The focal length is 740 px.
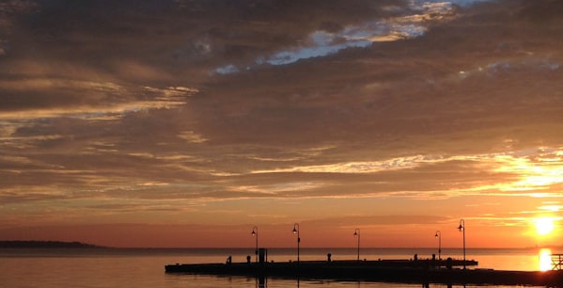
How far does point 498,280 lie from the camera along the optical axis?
254 ft

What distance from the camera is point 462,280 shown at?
256ft

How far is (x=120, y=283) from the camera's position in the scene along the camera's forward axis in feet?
257

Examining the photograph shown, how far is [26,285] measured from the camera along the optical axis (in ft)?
240

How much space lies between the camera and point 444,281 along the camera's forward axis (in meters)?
79.2

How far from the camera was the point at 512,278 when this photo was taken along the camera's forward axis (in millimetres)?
77809

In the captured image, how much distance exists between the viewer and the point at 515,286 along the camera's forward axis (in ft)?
246

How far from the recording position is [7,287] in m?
70.2

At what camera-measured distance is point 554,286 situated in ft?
241
